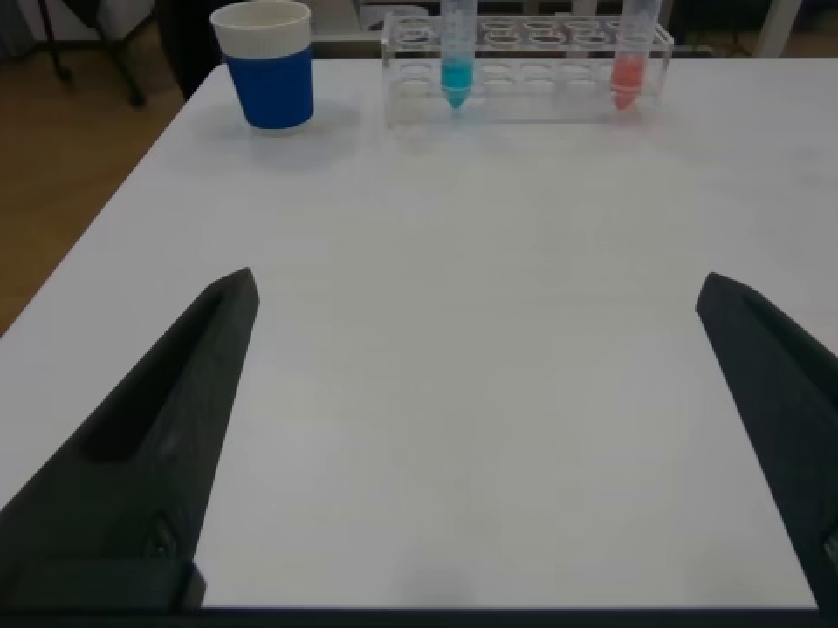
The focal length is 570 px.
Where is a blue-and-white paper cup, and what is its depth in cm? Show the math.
Location: (278, 86)
Edges: (229, 67), (309, 64)
Apparent size = √((309 - 229)² + (67 - 64)²) = 80 px
Physical size ≈ 6.3 cm
Distance from the camera = focal length · physical size / apparent size = 570 · 6.3 / 80 = 44.9 cm
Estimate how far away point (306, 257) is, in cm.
36.6
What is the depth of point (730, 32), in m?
2.903
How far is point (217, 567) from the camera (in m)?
0.223
